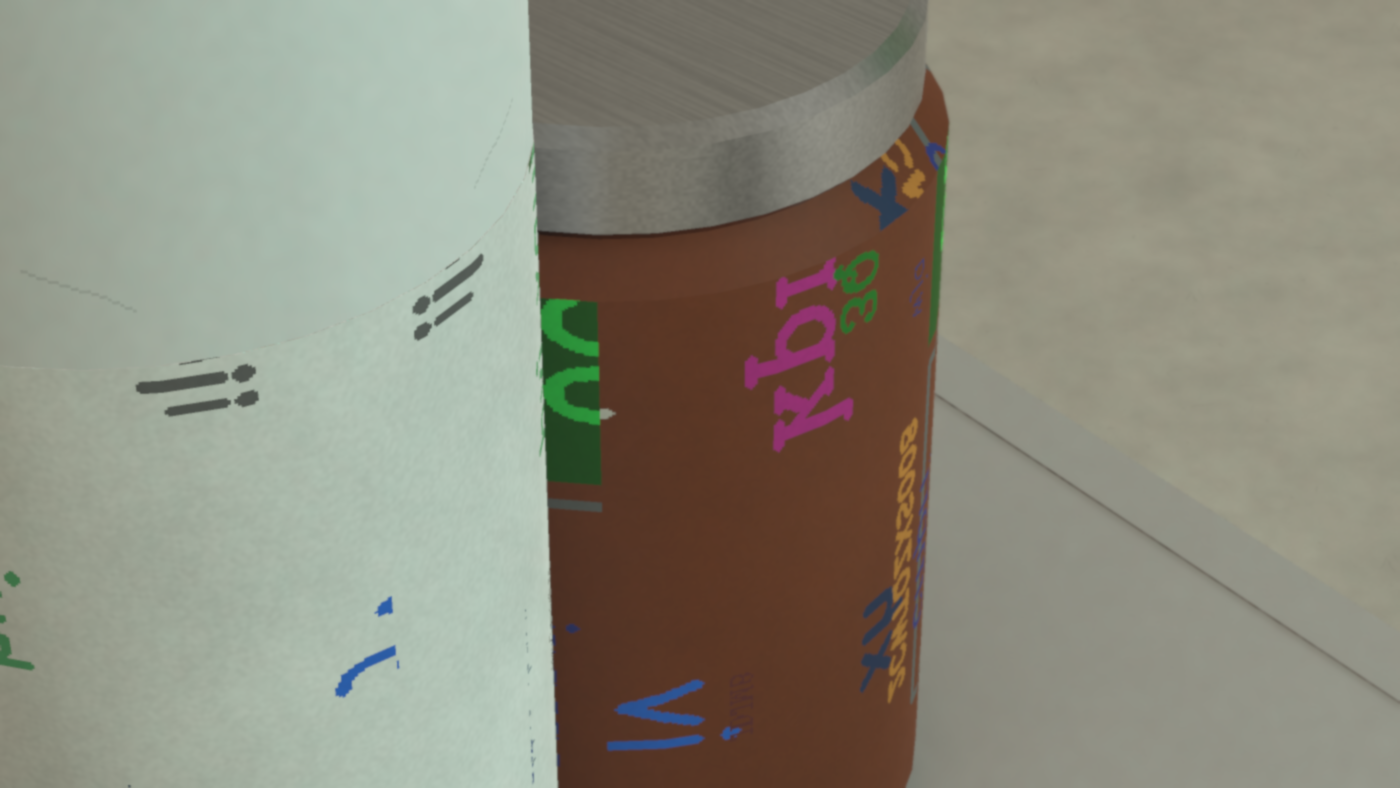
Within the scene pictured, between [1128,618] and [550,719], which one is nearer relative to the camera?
[550,719]

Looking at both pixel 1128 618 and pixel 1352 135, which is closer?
pixel 1128 618

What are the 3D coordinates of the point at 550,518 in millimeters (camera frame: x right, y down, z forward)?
(-18, 15, 376)

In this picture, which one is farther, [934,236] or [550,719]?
[934,236]

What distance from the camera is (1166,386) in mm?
1529

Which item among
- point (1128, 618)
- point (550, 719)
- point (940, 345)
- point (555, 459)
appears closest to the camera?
point (550, 719)

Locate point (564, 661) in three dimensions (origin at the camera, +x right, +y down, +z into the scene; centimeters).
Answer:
(-1.7, 3.3, 38.9)

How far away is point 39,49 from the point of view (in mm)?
255

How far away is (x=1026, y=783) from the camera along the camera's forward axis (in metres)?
0.449

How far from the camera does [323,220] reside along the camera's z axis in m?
0.273

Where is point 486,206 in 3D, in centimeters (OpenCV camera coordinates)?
(-2.0, -1.7, 29.1)

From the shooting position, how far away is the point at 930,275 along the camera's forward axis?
1.270 feet

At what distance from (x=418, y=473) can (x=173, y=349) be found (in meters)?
0.032

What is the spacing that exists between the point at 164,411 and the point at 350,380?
17 mm

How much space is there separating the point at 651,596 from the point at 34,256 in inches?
5.15

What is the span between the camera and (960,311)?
158.1 cm

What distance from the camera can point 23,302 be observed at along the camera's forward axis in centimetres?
27.0

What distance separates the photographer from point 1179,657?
18.56 inches

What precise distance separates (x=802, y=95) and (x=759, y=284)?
2.2 centimetres

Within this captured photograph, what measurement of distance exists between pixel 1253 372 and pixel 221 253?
1307 mm

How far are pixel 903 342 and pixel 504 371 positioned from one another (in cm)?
9.1

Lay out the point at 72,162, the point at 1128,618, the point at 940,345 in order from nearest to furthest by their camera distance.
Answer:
the point at 72,162
the point at 1128,618
the point at 940,345

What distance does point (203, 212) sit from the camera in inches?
10.51
